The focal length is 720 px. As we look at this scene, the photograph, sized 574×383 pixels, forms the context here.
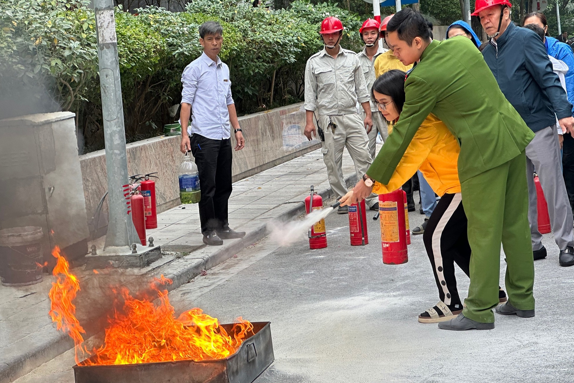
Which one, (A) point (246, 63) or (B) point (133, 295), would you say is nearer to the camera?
(B) point (133, 295)

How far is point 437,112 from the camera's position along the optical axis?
170 inches

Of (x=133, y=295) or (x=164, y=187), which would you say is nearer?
(x=133, y=295)

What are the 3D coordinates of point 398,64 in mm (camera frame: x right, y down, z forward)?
(1258, -1432, 8166)

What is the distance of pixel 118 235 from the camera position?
6781 mm

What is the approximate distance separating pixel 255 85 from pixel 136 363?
10.5m

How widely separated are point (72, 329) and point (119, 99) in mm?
2946

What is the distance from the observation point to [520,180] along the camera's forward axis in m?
4.44

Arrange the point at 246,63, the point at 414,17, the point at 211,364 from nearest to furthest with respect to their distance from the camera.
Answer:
the point at 211,364
the point at 414,17
the point at 246,63

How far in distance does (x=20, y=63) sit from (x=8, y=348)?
3.22m

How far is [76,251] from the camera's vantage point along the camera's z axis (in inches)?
274

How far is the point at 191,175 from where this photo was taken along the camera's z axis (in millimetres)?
7453

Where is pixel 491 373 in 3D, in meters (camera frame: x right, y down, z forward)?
(1.07, 0.96, 3.79)

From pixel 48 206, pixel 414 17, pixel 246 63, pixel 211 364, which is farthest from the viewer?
pixel 246 63

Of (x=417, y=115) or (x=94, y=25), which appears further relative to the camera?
(x=94, y=25)

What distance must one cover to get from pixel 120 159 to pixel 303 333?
2854 millimetres

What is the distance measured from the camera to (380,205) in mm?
5144

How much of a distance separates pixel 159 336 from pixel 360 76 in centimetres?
542

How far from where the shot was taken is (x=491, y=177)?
427 cm

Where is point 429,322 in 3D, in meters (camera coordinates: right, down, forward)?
(0.93, 0.86, 4.70)

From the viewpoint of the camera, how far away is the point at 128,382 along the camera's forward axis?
3.64 meters

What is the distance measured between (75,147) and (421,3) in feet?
83.4

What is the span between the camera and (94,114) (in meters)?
9.17
